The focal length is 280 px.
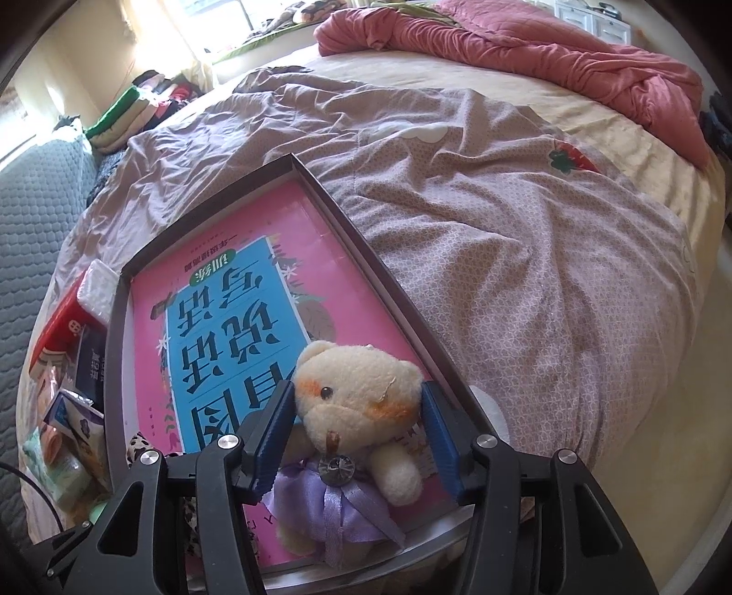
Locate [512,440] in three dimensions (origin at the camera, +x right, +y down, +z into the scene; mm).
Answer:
(76, 63, 116)

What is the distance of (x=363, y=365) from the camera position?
0.111 metres

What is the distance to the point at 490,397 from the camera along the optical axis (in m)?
0.128

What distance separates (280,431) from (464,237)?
145 millimetres

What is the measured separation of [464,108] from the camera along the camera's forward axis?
0.226 m

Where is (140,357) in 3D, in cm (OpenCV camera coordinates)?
(-19.6, 3.9, 19.3)

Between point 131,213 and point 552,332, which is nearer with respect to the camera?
point 552,332

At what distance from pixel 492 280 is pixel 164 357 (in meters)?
0.243

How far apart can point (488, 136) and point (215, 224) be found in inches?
11.21

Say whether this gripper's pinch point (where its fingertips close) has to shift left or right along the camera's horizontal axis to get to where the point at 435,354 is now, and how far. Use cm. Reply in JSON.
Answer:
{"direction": "right", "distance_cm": 3.1}

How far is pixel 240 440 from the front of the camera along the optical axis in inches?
2.96

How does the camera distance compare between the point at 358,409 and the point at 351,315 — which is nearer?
the point at 358,409

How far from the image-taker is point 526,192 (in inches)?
6.74

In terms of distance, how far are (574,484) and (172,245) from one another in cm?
34.0

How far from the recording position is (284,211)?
23.1cm

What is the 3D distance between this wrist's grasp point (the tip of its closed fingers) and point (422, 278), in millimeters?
73

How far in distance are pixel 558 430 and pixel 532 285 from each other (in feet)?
0.278

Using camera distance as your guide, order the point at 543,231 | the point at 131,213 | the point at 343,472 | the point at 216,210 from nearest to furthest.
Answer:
the point at 343,472 < the point at 543,231 < the point at 216,210 < the point at 131,213

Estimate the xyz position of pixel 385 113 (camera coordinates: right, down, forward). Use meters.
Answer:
(0.032, -0.257, 0.297)

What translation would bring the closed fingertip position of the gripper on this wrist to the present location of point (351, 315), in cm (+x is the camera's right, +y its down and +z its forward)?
(-0.7, -3.5, 3.9)

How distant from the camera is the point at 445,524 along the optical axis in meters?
0.093

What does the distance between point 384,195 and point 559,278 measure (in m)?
0.141

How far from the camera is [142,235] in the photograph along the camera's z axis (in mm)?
326

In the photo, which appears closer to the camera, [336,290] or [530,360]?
[530,360]

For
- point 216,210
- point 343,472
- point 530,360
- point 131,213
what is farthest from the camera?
point 131,213

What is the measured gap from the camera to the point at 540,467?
64 mm

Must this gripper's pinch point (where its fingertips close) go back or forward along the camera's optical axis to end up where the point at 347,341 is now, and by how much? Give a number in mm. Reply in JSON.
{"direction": "forward", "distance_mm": 31}
